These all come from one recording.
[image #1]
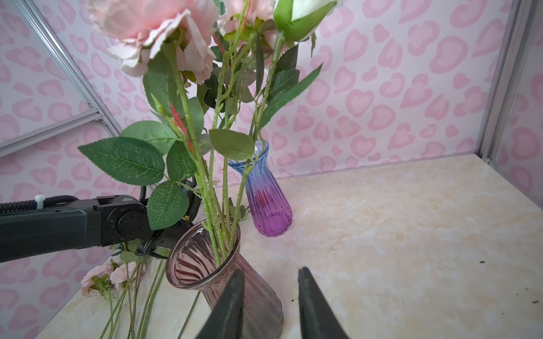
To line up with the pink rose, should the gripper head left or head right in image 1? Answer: left
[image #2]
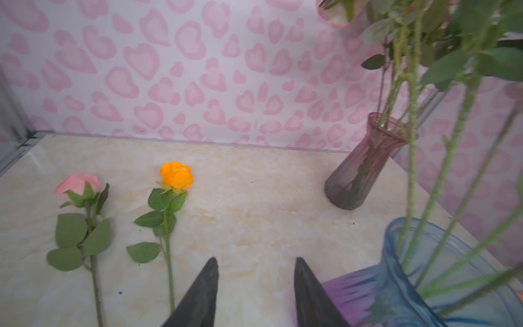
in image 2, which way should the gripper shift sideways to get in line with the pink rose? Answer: left
